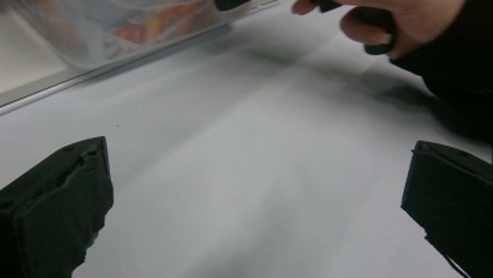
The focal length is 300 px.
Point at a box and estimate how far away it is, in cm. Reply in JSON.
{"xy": [106, 17], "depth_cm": 17.1}
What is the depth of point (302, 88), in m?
0.267
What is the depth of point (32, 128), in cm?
17.4
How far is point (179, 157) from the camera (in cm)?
18.6
